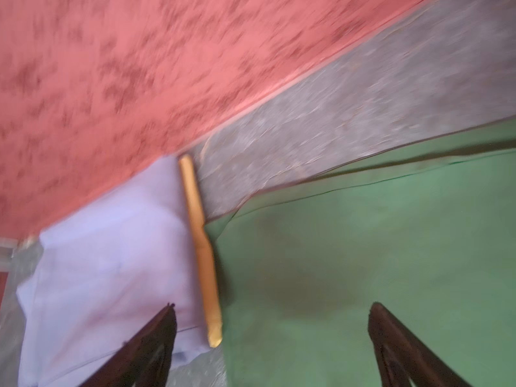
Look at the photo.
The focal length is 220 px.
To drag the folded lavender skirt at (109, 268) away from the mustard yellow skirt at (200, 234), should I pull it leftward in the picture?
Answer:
yes
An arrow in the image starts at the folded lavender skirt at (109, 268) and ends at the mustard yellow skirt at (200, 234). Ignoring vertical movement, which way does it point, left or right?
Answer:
right
